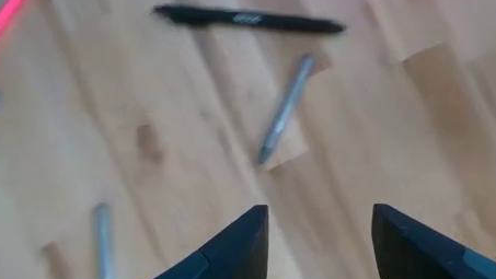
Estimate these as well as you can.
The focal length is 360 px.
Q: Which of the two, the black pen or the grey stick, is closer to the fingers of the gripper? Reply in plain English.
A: Nearer: the grey stick
